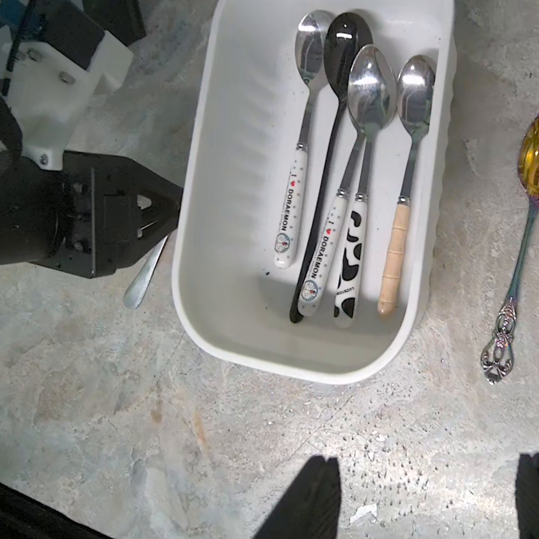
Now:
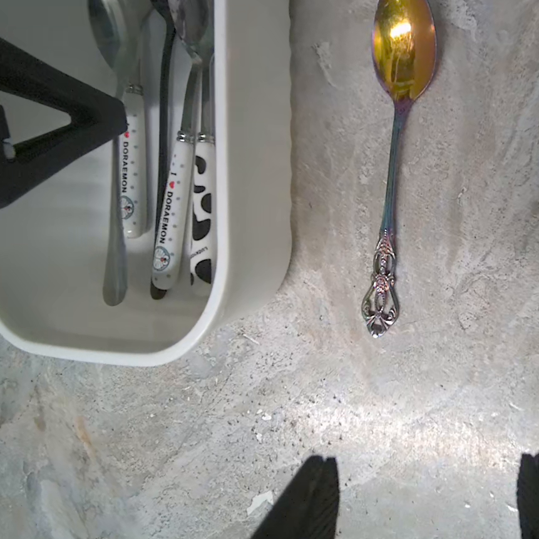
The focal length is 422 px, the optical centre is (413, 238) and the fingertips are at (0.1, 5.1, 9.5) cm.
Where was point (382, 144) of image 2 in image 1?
[514, 228]
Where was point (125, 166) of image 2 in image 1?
[288, 208]
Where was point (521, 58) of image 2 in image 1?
out of view
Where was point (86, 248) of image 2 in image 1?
[238, 269]
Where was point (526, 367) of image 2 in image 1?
out of view
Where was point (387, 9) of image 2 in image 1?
out of view
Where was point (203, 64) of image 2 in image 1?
[366, 139]
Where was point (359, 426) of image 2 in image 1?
[465, 457]
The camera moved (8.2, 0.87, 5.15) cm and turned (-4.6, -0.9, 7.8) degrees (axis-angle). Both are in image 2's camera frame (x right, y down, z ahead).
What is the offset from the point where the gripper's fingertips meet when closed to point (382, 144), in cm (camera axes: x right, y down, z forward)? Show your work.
In image 1: (514, 228)
Lens distortion: small
With the camera's turn undone = (514, 228) rotated by (4.6, 0.9, -7.8) degrees = (517, 180)
Shift in x = 517 - 382 = 135 px
Pixels from centre = 517 - 413 = 104 px
Depth = (focal length * move right - pixels from centre * move ahead) / shift = (422 * 8.2 - 104 * 5.15) / 135 = (3460.4 - 535.6) / 135 = 2924.8 / 135 = 21.7 cm
Right of the camera ~ -1.6 cm
Down from the camera ~ -4.5 cm
From the fingertips = (right, down, depth) - fingertips = (-1.6, -4.5, 21.7) - (0.1, 5.1, 9.5) = (-1.7, -9.6, 12.2) cm
Is that point where the fingertips would close? no
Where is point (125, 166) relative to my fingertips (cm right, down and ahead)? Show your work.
In image 1: (288, 208)
Lens distortion: small
With the camera's turn undone = (288, 208) rotated by (4.6, 0.9, -7.8) degrees = (289, 191)
Shift in x = 289 - 125 = 164 px
Pixels from centre = 289 - 413 = -124 px
Depth = (focal length * move right - pixels from centre * move ahead) / shift = (422 * 8.2 - (-124) * 5.15) / 164 = (3460.4 - (-638.6)) / 164 = 4099 / 164 = 25.0 cm
Right of the camera ~ -17.1 cm
Down from the camera ~ -4.0 cm
From the fingertips = (right, down, depth) - fingertips = (-17.1, -4.0, 25.0) - (0.1, 5.1, 9.5) = (-17.2, -9.1, 15.5) cm
Is that point where the fingertips would close? no
